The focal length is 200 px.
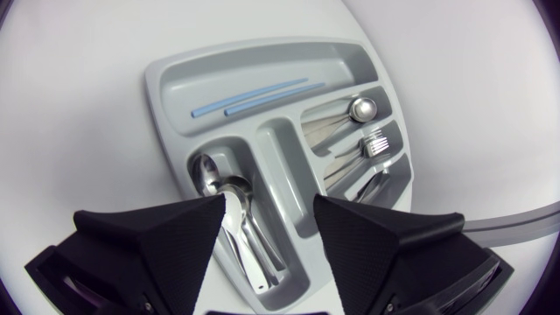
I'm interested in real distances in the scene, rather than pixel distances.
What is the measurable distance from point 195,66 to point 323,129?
0.187 m

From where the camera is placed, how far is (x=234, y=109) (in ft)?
0.690

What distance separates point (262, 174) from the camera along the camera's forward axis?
0.582 ft

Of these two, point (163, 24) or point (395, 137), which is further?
point (395, 137)

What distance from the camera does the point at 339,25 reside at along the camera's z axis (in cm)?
39.8

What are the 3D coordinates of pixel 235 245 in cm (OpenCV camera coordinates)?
(-3.5, 9.6, 17.7)

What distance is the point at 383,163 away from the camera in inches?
11.46

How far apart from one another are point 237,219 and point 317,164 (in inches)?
3.86

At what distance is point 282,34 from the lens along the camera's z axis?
28.3 centimetres

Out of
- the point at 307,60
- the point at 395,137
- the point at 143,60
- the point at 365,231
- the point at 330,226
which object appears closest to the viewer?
the point at 365,231

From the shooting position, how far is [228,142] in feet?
0.582

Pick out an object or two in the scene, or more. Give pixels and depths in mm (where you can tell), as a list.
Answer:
- fork (376, 143): 324 mm
- spoon (362, 108): 318 mm
- organizer (162, 104)

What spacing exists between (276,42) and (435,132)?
558 millimetres

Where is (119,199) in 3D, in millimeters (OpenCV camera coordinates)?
(-139, 47, 138)

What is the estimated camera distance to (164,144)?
0.476ft

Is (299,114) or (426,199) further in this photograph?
(426,199)

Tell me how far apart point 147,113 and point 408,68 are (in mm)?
619

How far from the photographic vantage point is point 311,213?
0.215 m
